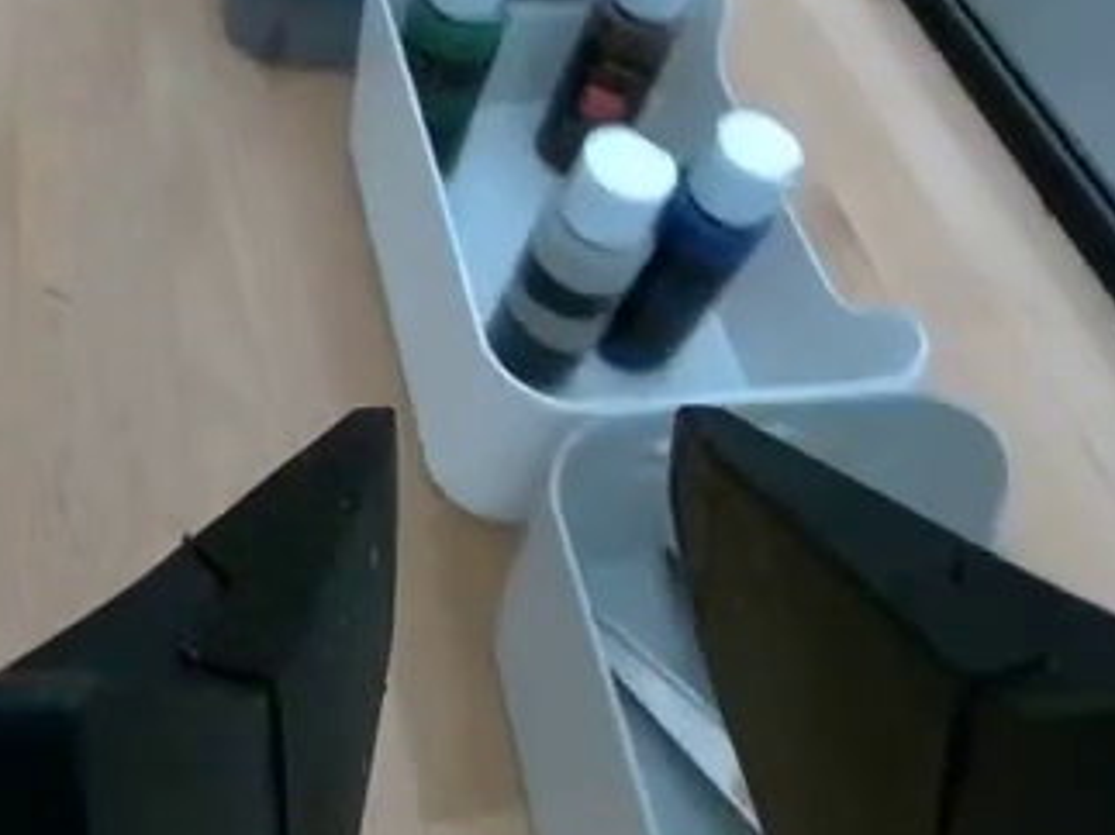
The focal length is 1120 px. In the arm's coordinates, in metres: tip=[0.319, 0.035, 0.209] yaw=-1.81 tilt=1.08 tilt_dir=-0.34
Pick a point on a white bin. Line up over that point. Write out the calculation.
White bin: pixel (788, 350)
Where the gripper would land: below the picture
Offset right in the picture ≈ 0.148 m
Offset up in the picture ≈ 0.164 m
Picture right, in the arm's axes = (cos(yaw), sin(yaw)) = (cos(-1.81), sin(-1.81)) = (-0.237, -0.972)
Picture up, in the arm's axes = (-sin(yaw), cos(yaw)) = (0.972, -0.237)
Move = offset right * picture right + offset up * picture up = 0.148 * (-0.237, -0.972) + 0.164 * (0.972, -0.237) = (0.124, -0.183) m
New position = tip + move = (0.319, 0.035) + (0.124, -0.183) = (0.443, -0.148) m
Length of the move = sqrt(0.124^2 + (-0.183)^2) = 0.221 m
Already lined up (within 0.02 m)? 0.221 >= 0.02, so no
